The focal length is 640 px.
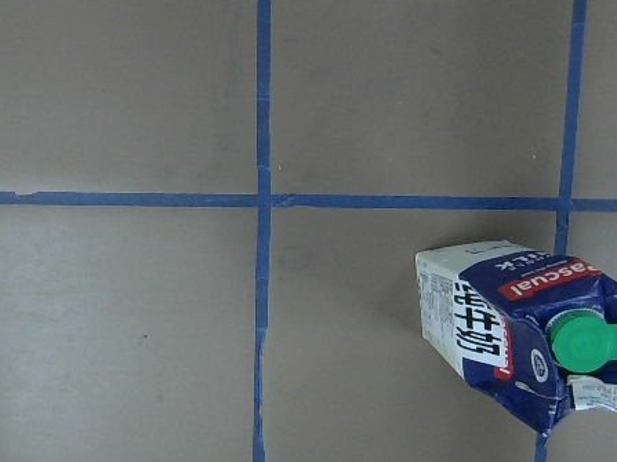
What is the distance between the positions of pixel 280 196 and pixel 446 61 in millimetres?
161

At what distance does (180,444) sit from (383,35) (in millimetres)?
360

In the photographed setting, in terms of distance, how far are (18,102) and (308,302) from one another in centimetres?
26.7

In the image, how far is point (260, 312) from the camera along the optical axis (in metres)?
0.507

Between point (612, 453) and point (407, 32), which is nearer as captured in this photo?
point (407, 32)

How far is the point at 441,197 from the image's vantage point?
50.6 centimetres

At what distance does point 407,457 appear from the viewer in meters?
0.528

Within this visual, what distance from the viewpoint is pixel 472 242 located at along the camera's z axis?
0.514m

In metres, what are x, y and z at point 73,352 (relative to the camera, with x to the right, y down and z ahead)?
(-0.187, 0.097, 0.502)

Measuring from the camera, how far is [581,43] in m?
0.500

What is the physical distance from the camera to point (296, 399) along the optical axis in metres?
0.517

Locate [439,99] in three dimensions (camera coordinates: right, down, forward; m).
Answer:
(0.099, -0.099, 0.498)

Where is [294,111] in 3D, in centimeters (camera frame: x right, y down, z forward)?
(-1.1, -9.1, 49.2)

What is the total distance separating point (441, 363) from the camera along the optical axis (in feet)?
1.710

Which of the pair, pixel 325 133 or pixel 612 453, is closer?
pixel 325 133

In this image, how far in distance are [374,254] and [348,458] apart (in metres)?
0.173

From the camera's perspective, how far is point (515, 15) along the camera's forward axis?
495mm

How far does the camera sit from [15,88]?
0.478 metres

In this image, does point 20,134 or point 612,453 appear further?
point 612,453

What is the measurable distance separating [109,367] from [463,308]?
28.2cm

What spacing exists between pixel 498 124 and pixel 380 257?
13.6 cm
